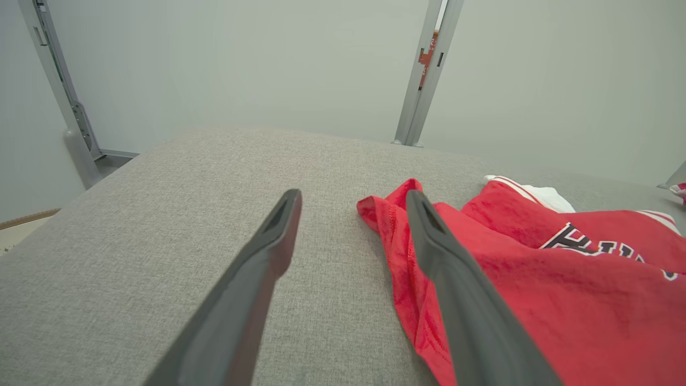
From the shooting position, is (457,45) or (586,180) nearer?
(586,180)

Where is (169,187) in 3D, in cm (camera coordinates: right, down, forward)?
(-19.1, 0.4, 28.6)

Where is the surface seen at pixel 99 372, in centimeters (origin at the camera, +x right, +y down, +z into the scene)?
(-14.3, 11.1, 14.3)

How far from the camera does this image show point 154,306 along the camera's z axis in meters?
0.178

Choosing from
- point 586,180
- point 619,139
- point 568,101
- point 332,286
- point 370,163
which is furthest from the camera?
point 619,139

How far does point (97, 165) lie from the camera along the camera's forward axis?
2.753ft

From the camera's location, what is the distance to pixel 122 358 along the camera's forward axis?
0.151 m

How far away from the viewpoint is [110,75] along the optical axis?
0.714 meters

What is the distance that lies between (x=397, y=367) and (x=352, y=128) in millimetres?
691

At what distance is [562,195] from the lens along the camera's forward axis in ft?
1.225

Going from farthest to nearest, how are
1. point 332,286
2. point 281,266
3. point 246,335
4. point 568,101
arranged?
1. point 568,101
2. point 332,286
3. point 281,266
4. point 246,335

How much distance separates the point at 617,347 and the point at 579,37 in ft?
2.609

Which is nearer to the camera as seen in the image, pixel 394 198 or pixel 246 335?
pixel 246 335

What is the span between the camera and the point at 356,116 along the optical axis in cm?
77.3

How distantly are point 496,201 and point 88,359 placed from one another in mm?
352

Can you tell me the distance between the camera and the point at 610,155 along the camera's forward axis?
2.690ft

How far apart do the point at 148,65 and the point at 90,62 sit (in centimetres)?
17.1

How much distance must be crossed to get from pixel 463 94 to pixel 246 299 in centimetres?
81.1

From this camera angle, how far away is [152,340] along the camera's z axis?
161mm

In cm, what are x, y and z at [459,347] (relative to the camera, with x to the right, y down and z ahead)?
(2.8, 3.9, 6.0)

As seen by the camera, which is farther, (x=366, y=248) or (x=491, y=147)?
(x=491, y=147)

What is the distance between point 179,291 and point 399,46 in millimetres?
704

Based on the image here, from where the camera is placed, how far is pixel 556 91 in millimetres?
718
